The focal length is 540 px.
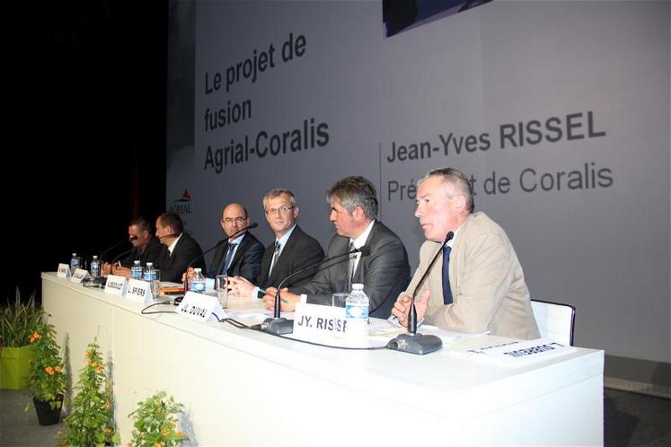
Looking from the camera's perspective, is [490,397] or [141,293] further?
[141,293]

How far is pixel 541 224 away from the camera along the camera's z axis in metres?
3.45

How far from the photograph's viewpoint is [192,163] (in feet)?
22.7

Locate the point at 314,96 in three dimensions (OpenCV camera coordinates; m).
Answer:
(-0.20, -1.21, 5.08)

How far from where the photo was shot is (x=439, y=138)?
13.0 ft

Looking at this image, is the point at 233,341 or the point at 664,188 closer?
the point at 233,341

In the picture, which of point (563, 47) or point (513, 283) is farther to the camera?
point (563, 47)

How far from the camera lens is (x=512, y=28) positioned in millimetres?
3582

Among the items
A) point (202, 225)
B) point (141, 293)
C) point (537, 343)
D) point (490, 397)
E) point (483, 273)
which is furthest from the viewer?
point (202, 225)

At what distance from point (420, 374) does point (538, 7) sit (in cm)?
315

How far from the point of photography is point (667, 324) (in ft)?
9.78

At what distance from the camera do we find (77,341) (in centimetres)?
294

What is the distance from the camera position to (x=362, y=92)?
15.1 ft

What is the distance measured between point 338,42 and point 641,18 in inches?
99.0

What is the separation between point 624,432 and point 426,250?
1.50 metres

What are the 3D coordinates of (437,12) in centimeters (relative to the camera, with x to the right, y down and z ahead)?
(76, -159, 402)

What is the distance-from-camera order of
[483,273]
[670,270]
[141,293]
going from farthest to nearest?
[670,270] → [141,293] → [483,273]

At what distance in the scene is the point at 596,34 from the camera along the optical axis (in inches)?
127

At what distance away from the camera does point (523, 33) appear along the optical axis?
354cm

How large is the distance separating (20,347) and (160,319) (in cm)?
233

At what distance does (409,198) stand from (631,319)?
5.63ft

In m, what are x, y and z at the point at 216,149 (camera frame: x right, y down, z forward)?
(-1.42, -0.89, 6.42)

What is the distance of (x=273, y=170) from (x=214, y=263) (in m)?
1.94
